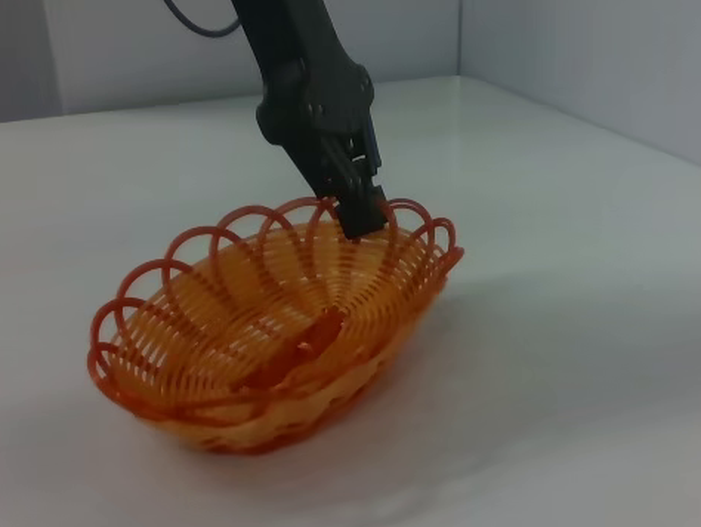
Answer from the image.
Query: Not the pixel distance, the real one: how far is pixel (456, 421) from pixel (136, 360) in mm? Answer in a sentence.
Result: My estimate is 132 mm.
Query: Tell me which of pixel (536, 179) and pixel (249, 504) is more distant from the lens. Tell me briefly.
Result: pixel (536, 179)
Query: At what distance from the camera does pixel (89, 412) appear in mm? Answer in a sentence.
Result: The depth is 374 mm.
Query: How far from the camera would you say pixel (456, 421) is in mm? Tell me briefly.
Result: Roughly 361 mm from the viewpoint.
